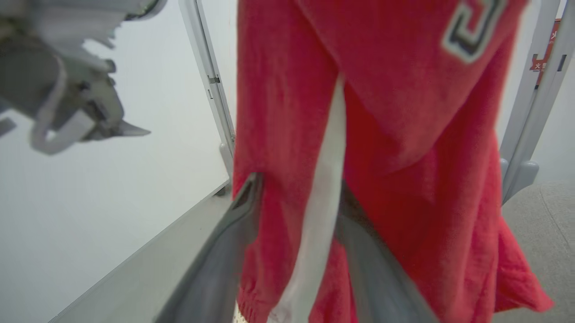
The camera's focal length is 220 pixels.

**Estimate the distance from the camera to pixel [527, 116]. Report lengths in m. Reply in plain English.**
The z-distance from the camera to pixel [527, 116] is 0.513 m.

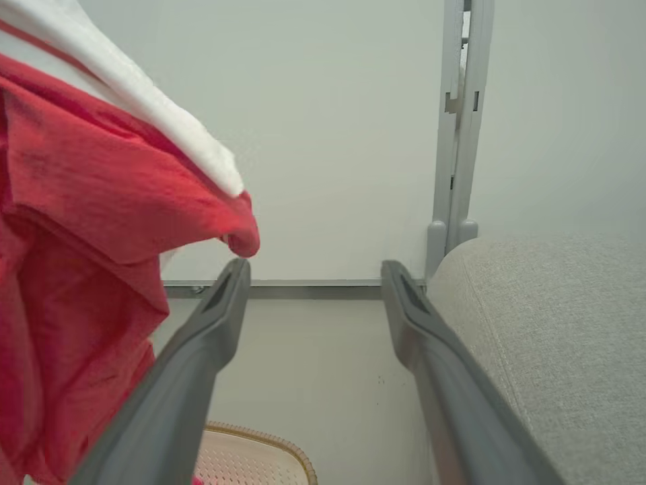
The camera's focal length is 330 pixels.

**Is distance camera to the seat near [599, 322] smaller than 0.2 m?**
nope

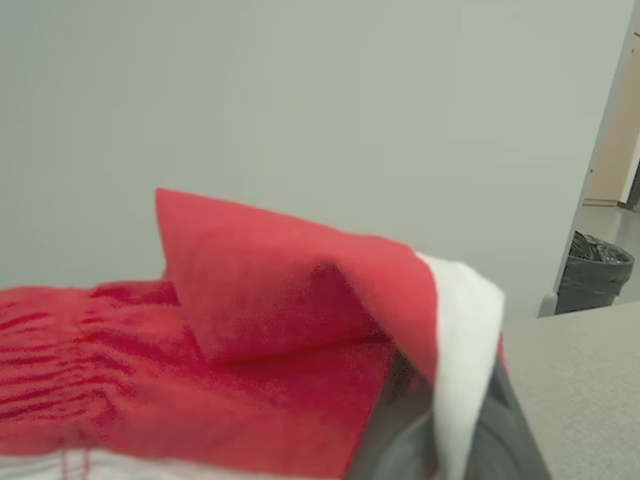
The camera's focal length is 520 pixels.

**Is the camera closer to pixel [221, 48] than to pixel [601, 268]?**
yep

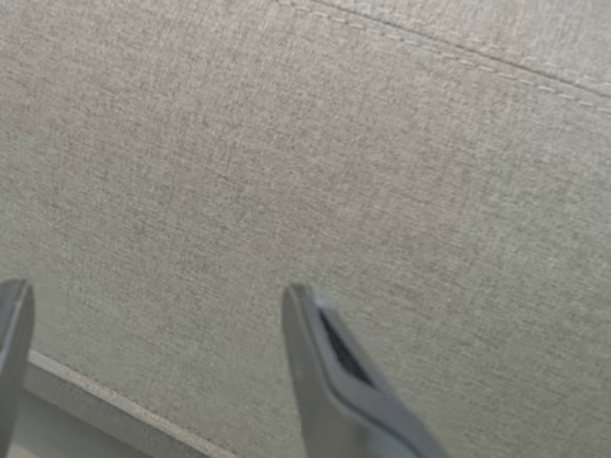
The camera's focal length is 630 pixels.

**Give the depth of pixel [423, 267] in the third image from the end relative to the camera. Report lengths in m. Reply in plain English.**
From the lens, pixel [423, 267] in the third image from the end is about 0.811 m away.

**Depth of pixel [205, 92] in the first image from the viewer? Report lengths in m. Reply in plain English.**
The camera is separated from pixel [205, 92] in the first image by 0.825 m.

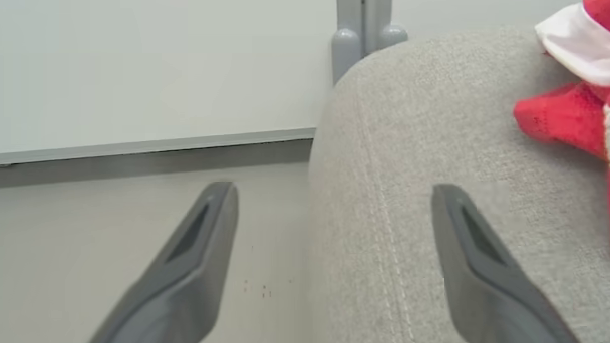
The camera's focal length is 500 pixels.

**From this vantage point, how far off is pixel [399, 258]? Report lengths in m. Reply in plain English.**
Pixel [399, 258] is at a depth of 0.238 m.

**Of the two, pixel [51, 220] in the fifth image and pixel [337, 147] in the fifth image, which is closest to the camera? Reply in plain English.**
Weighing pixel [51, 220] in the fifth image against pixel [337, 147] in the fifth image for camera distance, the nearer is pixel [337, 147] in the fifth image.

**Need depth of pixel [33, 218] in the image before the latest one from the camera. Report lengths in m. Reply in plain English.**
Pixel [33, 218] in the image before the latest one sits 0.267 m from the camera.

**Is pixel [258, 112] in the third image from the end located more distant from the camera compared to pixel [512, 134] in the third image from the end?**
nope

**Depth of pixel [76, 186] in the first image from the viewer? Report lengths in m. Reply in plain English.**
Measured from the camera, pixel [76, 186] in the first image is 0.555 m away.

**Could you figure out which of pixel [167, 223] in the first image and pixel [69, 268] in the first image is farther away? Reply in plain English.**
Between pixel [167, 223] in the first image and pixel [69, 268] in the first image, the one lying at greater depth is pixel [167, 223] in the first image.

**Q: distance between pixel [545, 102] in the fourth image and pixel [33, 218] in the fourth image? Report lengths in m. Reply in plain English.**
distance from pixel [545, 102] in the fourth image to pixel [33, 218] in the fourth image is roughly 0.204 m

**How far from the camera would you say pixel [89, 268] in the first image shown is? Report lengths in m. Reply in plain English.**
From the lens, pixel [89, 268] in the first image shown is about 0.603 m away.

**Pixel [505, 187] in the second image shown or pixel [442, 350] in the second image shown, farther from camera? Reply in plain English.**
Comparing how far pixel [505, 187] in the second image shown and pixel [442, 350] in the second image shown are from the camera, the farther is pixel [505, 187] in the second image shown.

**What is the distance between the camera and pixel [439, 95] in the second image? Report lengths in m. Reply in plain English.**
The z-distance from the camera to pixel [439, 95] in the second image is 0.639 m.

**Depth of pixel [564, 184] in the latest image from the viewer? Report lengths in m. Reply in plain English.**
The image puts pixel [564, 184] in the latest image at a depth of 0.230 m.

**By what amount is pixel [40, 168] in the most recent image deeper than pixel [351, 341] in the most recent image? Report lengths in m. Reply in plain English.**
How much farther pixel [40, 168] in the most recent image is than pixel [351, 341] in the most recent image from the camera: 0.625 m.

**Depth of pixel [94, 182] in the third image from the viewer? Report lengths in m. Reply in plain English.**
The distance between the camera and pixel [94, 182] in the third image comes out to 0.586 m.

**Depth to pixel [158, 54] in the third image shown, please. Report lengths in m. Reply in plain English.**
Along the camera's viewing axis, pixel [158, 54] in the third image shown is 0.576 m out.

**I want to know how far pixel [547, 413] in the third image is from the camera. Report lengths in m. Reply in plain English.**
In camera coordinates, pixel [547, 413] in the third image has a depth of 0.338 m.

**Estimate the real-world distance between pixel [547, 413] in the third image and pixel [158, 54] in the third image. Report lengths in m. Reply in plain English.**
The actual distance between pixel [547, 413] in the third image and pixel [158, 54] in the third image is close to 0.501 m.

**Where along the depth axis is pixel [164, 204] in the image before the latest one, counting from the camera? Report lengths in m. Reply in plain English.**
Pixel [164, 204] in the image before the latest one sits 0.248 m from the camera.

